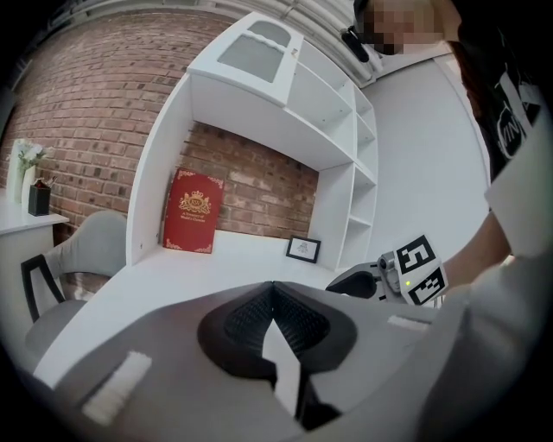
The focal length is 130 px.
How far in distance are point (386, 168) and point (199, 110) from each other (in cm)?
139.7

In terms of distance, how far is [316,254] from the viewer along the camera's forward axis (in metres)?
0.617

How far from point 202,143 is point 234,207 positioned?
33.4cm

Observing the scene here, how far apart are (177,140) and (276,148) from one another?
42.8 cm

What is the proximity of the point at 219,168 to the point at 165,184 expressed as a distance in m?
0.251

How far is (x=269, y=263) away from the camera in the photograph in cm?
48.8

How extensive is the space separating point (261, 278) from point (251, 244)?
0.242m

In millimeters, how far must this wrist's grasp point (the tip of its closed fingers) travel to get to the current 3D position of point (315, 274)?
419

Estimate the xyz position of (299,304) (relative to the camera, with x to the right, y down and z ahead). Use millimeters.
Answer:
(15, 50, 67)

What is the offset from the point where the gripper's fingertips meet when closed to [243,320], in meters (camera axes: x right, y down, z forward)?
(-0.025, 0.003, -0.050)

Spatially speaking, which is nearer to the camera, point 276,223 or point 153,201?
point 153,201

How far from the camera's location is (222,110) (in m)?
0.360

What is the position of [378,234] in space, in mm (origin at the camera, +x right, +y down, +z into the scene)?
(875, 132, 925)

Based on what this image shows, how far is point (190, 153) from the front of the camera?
0.482m

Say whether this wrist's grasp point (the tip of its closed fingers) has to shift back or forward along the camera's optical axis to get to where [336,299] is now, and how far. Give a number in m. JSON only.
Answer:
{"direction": "back", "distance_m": 0.045}

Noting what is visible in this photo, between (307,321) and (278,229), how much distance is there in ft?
2.206

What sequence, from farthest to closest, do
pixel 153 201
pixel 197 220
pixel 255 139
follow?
pixel 255 139, pixel 197 220, pixel 153 201

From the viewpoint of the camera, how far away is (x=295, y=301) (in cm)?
7.0

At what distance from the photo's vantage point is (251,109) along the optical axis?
35.0cm

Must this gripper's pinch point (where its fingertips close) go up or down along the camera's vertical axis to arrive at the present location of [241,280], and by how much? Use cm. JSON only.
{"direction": "down", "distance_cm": 10.8}

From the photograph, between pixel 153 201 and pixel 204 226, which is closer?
pixel 153 201

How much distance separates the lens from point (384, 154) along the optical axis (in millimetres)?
930

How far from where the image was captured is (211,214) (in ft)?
1.416

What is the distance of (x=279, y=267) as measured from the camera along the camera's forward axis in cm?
47.9

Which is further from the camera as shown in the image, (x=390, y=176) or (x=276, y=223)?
(x=390, y=176)

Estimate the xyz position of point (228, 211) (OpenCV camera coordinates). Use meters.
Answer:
(-0.214, -0.036, 0.593)

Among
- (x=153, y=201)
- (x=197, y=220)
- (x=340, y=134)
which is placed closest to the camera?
(x=153, y=201)
